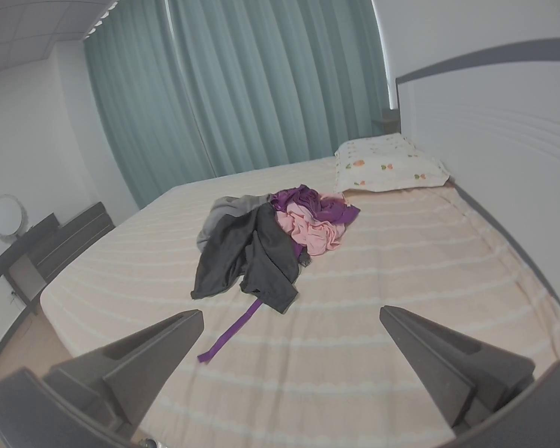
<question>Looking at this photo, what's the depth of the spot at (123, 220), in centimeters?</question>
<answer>236.2 centimetres</answer>
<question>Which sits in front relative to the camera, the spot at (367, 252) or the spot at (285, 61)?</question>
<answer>The spot at (367, 252)</answer>
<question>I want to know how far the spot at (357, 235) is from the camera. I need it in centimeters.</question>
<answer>50.0 centimetres</answer>
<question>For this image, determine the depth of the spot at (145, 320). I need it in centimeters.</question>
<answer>41.8 centimetres</answer>
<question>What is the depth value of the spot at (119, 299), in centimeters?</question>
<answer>50.3 centimetres</answer>
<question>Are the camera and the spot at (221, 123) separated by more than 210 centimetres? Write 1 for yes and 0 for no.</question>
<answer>0</answer>
